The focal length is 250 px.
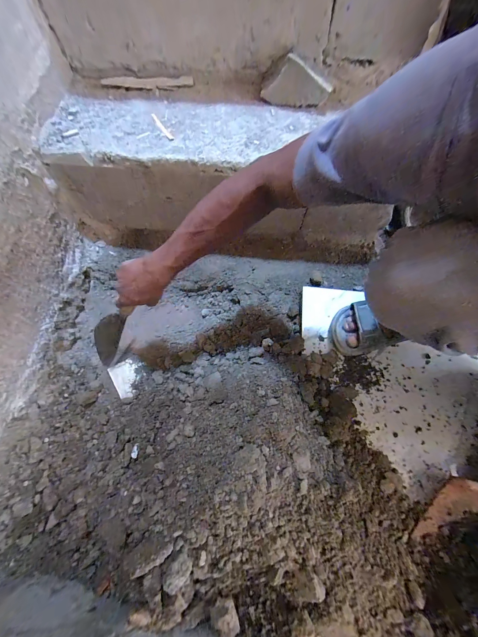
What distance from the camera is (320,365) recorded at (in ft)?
1.736

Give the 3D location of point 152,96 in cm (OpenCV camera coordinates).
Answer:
(-21.0, -53.6, 59.9)

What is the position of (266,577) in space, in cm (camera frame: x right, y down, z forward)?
(4.0, 38.1, 36.4)

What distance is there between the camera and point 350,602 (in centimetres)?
35.3

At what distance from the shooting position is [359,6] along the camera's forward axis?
18.26 inches

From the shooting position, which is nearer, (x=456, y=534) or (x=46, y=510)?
(x=456, y=534)

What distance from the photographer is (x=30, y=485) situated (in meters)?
0.494

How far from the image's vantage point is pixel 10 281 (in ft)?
1.604

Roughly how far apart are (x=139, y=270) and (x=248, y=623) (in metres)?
0.557

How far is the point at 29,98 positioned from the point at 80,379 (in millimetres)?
617

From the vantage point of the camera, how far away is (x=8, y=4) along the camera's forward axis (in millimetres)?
441

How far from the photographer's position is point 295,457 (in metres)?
0.384

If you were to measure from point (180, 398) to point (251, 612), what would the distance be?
34.8cm

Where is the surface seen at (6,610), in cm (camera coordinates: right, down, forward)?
(-35.3, 44.3, 37.7)

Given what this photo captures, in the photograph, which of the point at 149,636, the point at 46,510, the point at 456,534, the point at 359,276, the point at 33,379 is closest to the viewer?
the point at 149,636

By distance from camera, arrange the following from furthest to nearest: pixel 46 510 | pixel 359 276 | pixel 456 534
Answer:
pixel 359 276 → pixel 46 510 → pixel 456 534

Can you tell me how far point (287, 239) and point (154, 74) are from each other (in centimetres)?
49.7

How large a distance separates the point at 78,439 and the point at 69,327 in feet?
0.912

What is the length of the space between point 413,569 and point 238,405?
0.371m

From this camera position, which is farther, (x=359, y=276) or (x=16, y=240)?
(x=359, y=276)

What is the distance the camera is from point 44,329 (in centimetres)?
58.0

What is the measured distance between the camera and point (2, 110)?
1.476ft

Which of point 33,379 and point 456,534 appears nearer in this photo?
point 456,534
